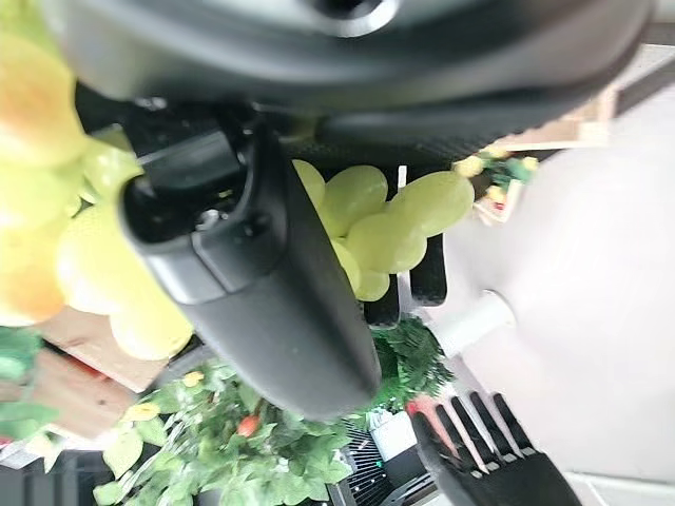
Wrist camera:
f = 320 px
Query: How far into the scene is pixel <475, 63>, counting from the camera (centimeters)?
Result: 5.1 cm
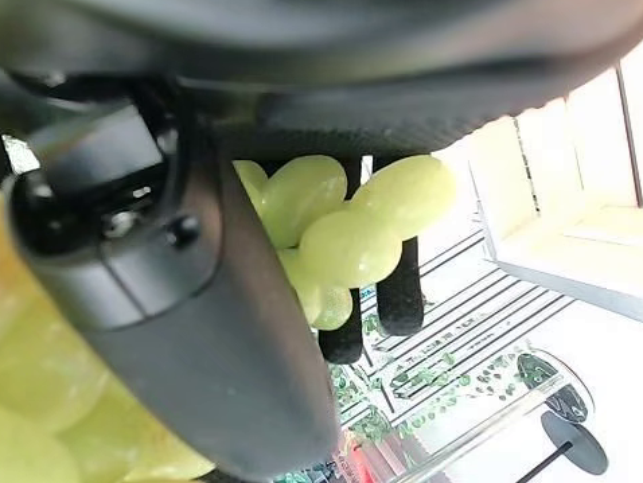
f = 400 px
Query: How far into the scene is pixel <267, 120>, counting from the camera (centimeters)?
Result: 6.6 cm
